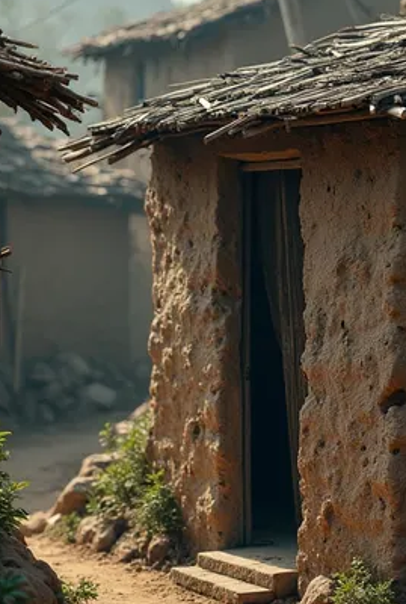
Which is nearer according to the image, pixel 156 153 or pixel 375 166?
pixel 375 166

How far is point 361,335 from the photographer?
29.2 ft

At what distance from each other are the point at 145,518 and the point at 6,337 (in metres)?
7.35

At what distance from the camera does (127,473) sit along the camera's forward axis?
11.5m

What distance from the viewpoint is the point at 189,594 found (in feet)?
32.7

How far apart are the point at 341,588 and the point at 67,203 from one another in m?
10.5

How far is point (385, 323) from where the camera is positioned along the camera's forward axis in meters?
8.64

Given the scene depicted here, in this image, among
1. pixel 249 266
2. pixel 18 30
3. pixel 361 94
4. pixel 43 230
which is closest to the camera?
pixel 361 94

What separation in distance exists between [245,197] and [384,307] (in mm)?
2138

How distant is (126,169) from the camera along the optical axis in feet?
66.4

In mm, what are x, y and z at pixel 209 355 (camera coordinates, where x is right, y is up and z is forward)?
(44, -389, 10507)

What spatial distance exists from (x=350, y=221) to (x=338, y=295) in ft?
1.57

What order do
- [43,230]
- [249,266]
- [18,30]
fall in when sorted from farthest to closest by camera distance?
1. [18,30]
2. [43,230]
3. [249,266]

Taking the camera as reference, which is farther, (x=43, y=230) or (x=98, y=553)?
(x=43, y=230)

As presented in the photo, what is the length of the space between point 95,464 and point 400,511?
15.0 ft

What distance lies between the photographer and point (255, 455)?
38.2ft

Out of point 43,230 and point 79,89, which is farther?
point 79,89

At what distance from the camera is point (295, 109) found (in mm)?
8461

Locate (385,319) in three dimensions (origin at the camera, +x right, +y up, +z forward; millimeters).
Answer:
(1091, -104, 8632)

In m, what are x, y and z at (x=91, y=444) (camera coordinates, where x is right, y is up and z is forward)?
(-1.24, -1.59, 16.17)

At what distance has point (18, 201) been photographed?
1792 cm

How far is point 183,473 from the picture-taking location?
35.5ft

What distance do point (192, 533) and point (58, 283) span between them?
811 cm
